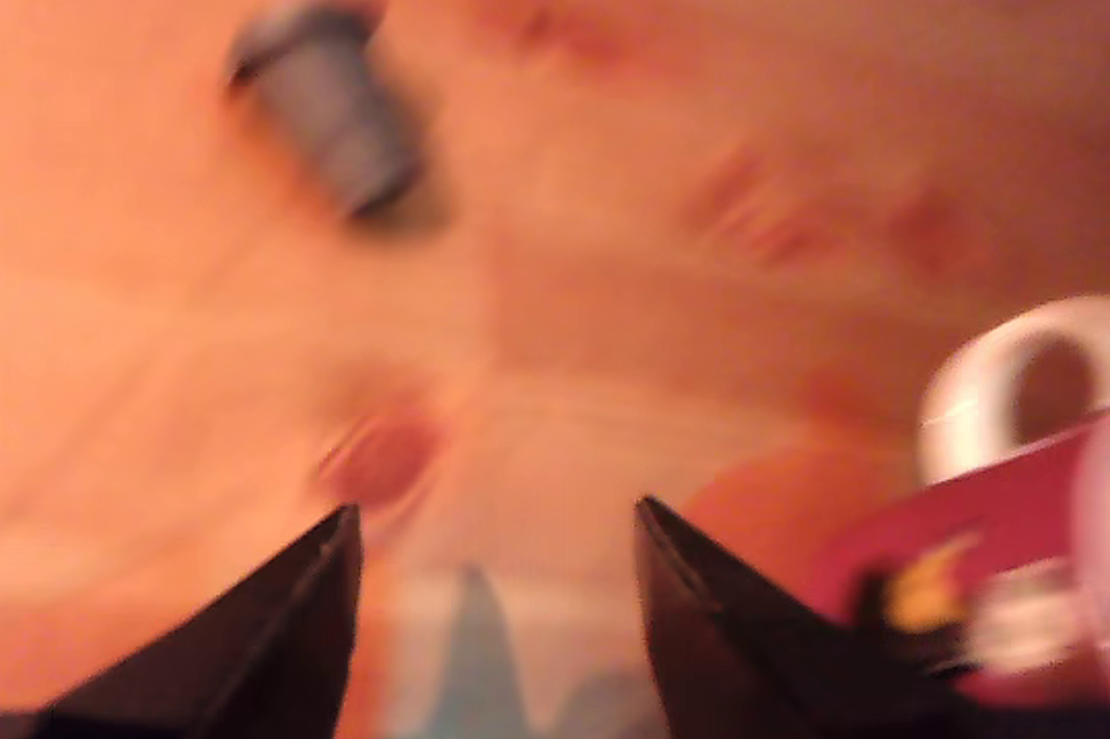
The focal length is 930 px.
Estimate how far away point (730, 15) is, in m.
0.31
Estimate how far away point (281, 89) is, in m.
0.20
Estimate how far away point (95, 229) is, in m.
0.20
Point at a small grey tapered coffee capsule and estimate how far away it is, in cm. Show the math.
Position in the image: (301, 58)
Edges: (293, 5), (352, 215)
Size in pixels = sqrt((352 - 293)^2 + (215 - 5)^2) = 218 px
Physical size ≈ 4.6 cm
Distance = focal length * physical size / size in pixels = 930 * 4.6 / 218 = 19.6 cm
